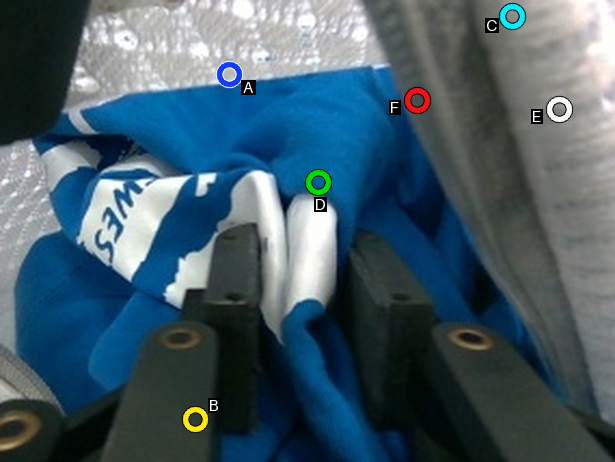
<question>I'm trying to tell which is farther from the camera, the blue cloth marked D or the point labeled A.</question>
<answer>The point labeled A.</answer>
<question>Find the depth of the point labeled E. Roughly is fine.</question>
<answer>Estimated at 7 centimetres.</answer>
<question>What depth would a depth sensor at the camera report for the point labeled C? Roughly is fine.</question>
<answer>I'd say 7 centimetres.</answer>
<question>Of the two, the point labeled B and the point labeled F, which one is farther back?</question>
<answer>The point labeled F, I'd say.</answer>
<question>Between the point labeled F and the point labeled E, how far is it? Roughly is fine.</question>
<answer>Estimated: 2 centimetres.</answer>
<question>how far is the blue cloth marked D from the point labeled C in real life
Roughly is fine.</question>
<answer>Roughly 4 centimetres.</answer>
